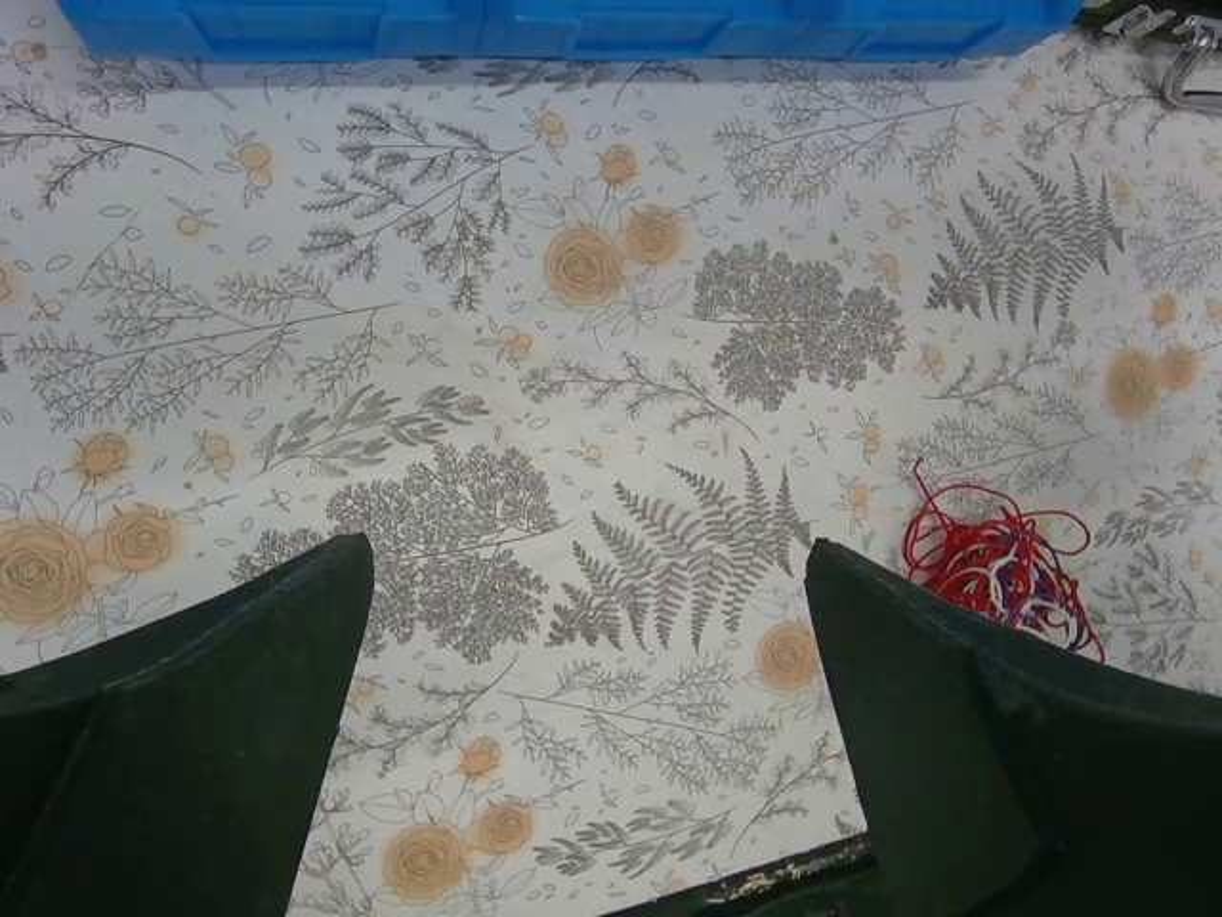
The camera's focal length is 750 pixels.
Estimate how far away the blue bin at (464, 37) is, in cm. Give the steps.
Real span ≈ 44.7 cm
Opposite edges: (79, 30), (1054, 30)
Span in the image = 1054 - 79 = 975 px
Depth = focal length * real span / span in the image = 750 * 44.7 / 975 = 34.4 cm
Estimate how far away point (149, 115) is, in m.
0.320
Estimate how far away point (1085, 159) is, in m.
0.459
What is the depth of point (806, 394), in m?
0.411
